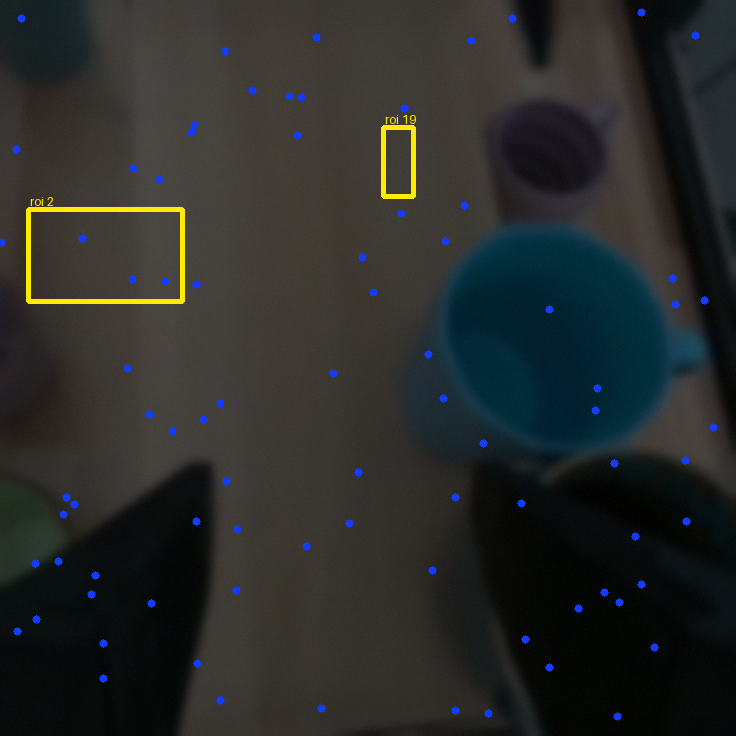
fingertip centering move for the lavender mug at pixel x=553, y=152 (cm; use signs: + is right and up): 17.1, 3.8
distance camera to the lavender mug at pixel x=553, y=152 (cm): 45.7
